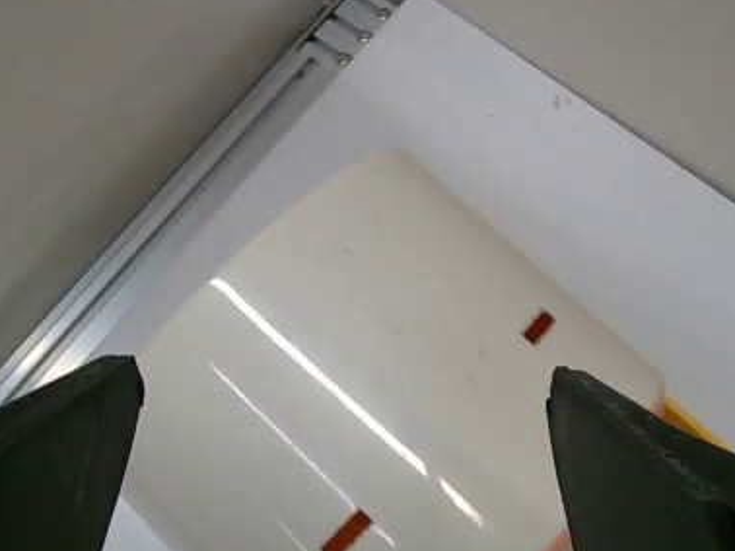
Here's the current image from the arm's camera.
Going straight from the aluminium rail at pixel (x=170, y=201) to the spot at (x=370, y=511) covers 38.0 centimeters.
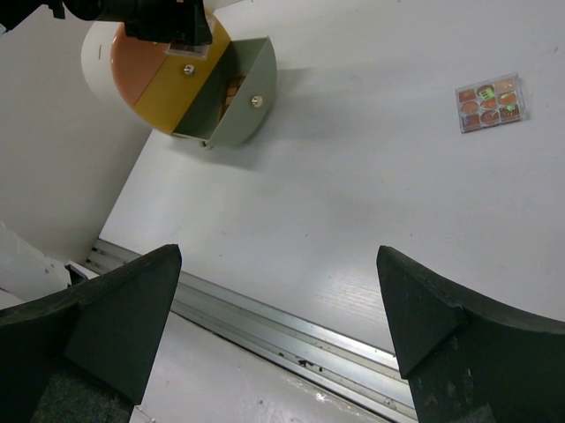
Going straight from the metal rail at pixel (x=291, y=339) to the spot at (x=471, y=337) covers 40.7 centimeters.
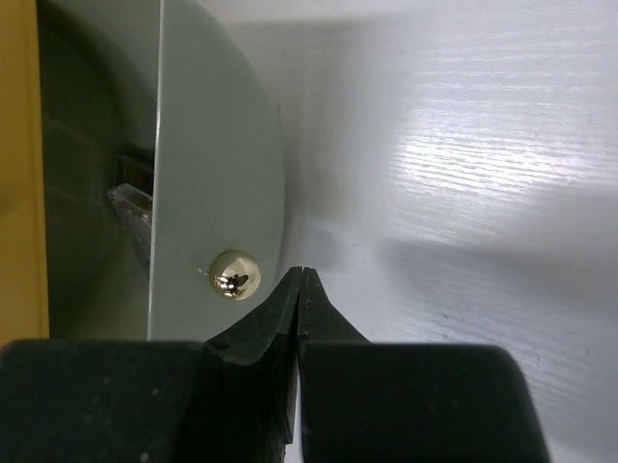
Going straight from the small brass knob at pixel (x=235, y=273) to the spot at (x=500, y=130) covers 12.4 centimeters.
